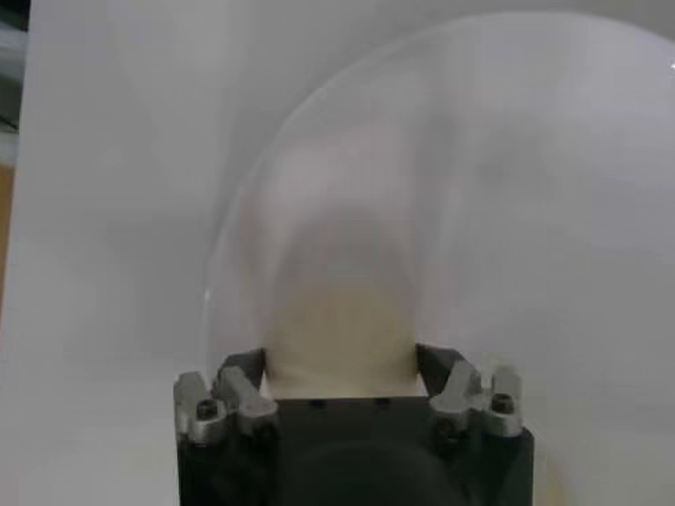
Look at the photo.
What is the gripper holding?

It has a rounded, pale beige object between its fingers.

I'd like the distance from the camera to point <62, 102>. A rough figure will do. Spell it out.

Two hundred fifty millimetres.

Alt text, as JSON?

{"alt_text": "Black gripper with a beige rounded object over a round whitish dish"}

What's the camera's distance to point <525, 406>? A rough figure will do. Spell it out.

Two hundred forty-two millimetres.

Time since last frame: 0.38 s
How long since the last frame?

0.38 s

What distance is the plate near <547, 206> from the camera at? A rough figure will do. Spell it out.

Two hundred thirty-eight millimetres.

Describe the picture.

A black gripper with metal fittings has a pale beige rounded object between its fingers, above a large round whitish dish on a white surface.

